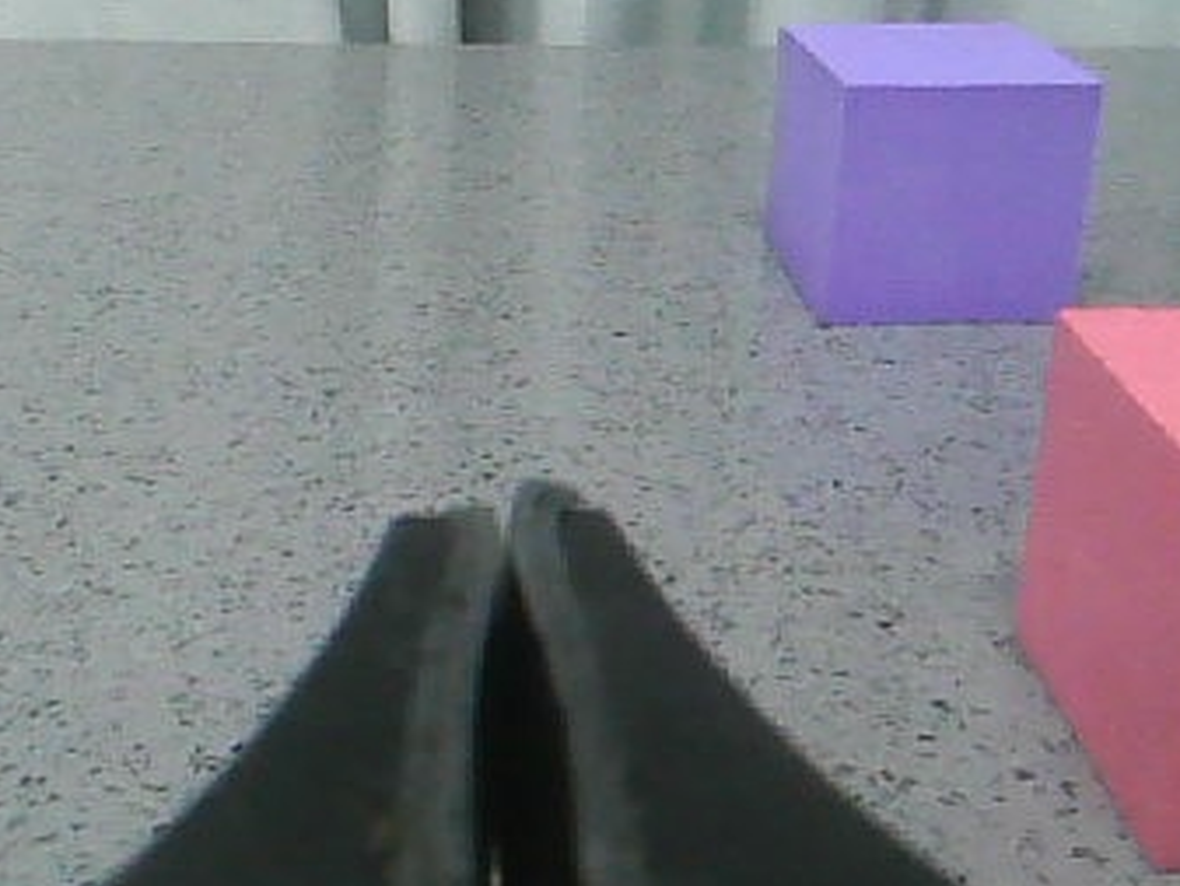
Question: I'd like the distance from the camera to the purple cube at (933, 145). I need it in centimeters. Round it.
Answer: Approx. 39 centimeters.

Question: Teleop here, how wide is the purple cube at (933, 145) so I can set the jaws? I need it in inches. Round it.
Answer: Approx. 3 inches.

